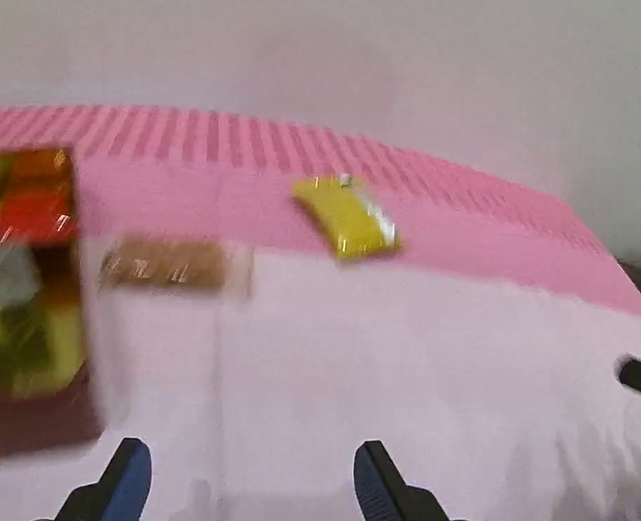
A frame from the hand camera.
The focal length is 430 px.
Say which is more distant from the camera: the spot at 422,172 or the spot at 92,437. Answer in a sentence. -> The spot at 422,172 is deeper.
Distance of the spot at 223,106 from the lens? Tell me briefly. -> About 55.3 cm.
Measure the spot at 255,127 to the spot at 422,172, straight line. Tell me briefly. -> Close to 23.2 cm.
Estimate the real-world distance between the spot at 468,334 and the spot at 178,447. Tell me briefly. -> Somewhere around 24.3 cm.
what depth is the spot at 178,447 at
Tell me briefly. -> Estimated at 19.2 cm.
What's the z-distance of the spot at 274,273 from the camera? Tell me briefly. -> Estimated at 31.9 cm.
